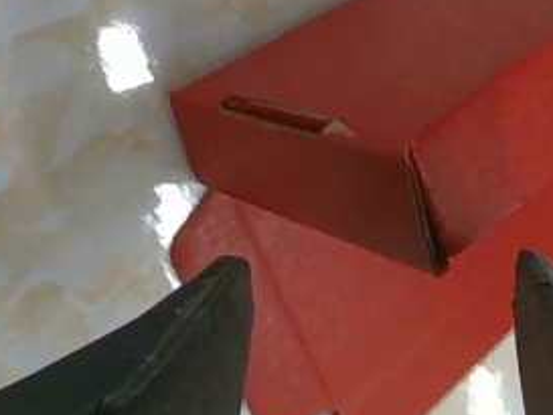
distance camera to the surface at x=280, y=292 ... 216 mm.
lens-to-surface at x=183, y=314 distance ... 114 mm.
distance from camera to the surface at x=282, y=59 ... 185 mm.
